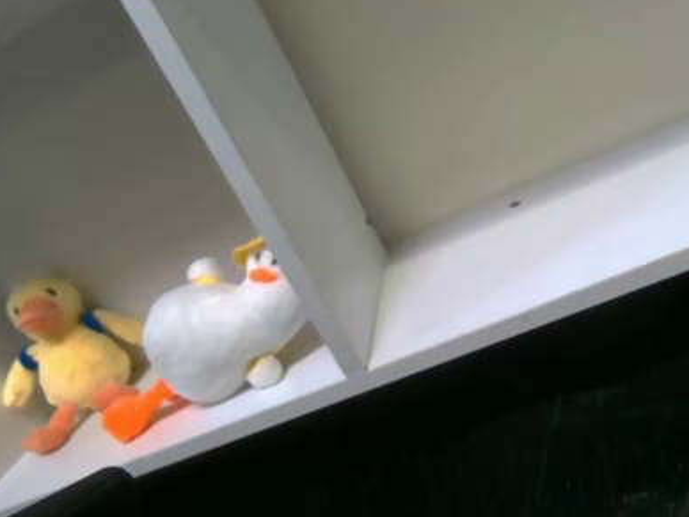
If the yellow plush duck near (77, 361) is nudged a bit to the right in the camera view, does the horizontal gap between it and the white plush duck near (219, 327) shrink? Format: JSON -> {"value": "yes"}
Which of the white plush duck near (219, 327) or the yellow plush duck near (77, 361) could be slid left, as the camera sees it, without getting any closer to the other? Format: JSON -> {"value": "the yellow plush duck"}
